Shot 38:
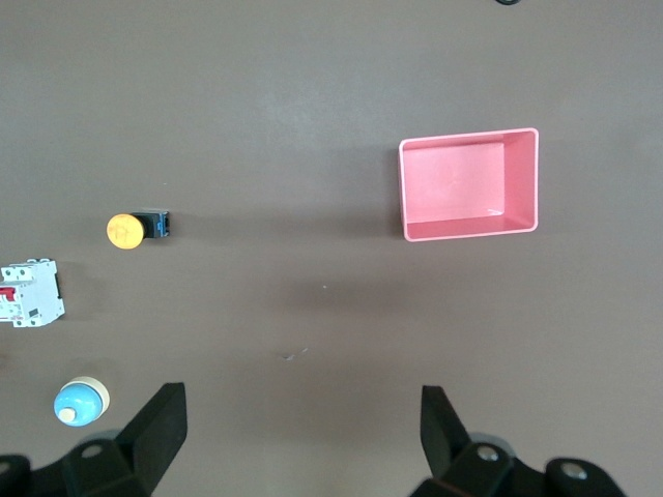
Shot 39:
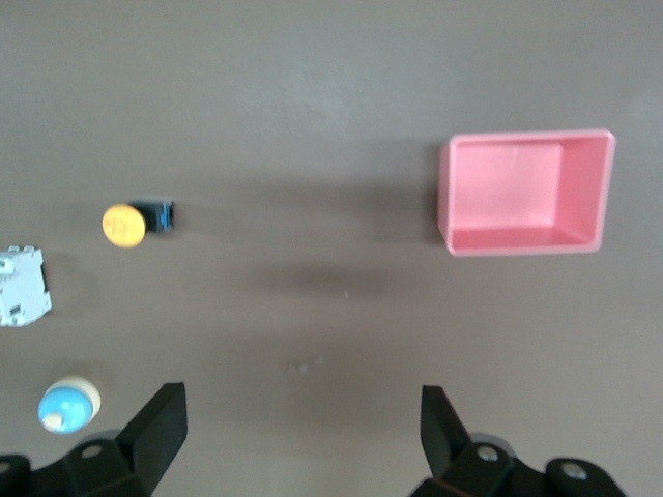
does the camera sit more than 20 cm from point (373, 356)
Yes.

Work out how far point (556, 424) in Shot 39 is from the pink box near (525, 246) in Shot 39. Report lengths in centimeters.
28.0 cm.

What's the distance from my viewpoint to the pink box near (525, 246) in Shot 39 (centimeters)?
38.9 cm.

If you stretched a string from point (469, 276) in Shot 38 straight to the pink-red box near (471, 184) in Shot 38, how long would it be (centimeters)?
11.7 cm.

